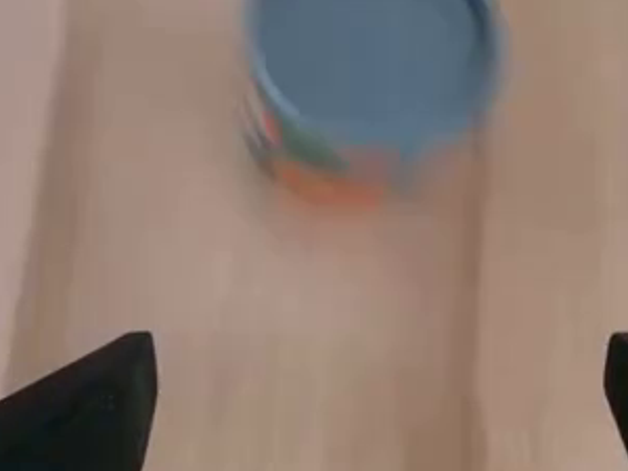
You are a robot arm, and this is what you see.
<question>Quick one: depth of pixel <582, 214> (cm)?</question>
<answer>Approx. 22.5 centimeters.</answer>
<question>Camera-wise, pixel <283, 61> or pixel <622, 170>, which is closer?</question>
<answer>Pixel <283, 61>.</answer>
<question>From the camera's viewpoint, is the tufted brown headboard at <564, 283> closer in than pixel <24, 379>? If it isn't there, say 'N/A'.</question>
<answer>N/A</answer>
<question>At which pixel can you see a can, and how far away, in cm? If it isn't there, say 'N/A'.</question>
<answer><367, 57>, 16.9 centimeters</answer>
